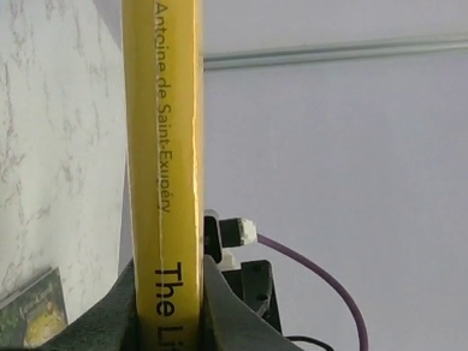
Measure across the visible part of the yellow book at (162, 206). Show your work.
True size ≈ 1.3 cm
Edges: (133, 206), (200, 206)
Size in pixels = 200 - 133 = 67 px
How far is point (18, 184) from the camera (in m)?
0.578
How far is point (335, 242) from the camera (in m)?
0.898
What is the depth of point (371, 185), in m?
0.909
